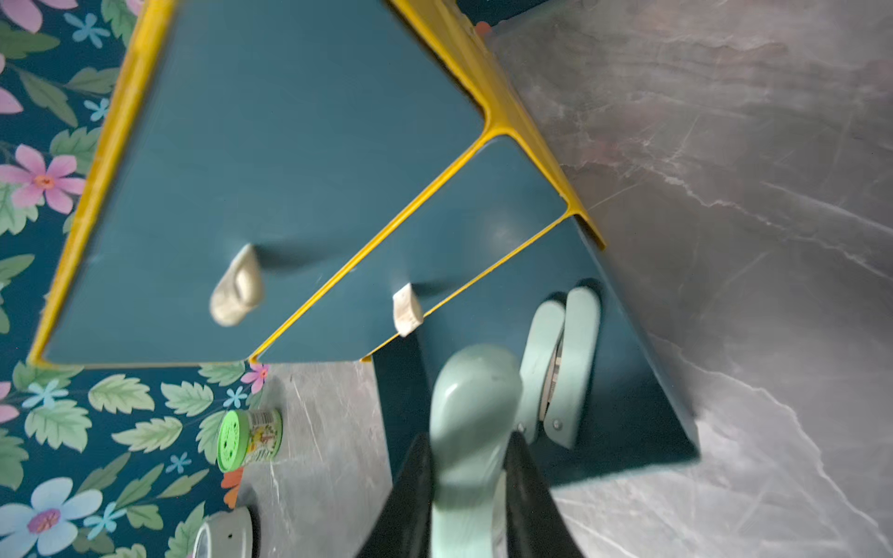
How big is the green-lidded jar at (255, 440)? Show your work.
Real size ≈ 8.3 cm
Endpoints: (217, 441), (280, 440)
Size in the image = √((280 - 217)² + (441 - 440)²) = 63 px
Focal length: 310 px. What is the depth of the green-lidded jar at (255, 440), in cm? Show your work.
Depth = focal length · real size / size in the image = 310 · 8.3 / 63 = 40.8 cm
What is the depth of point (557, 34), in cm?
29.1
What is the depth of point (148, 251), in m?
0.096
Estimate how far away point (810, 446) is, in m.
0.149
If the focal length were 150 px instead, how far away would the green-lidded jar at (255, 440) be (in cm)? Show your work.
Depth = focal length · real size / size in the image = 150 · 8.3 / 63 = 19.8 cm
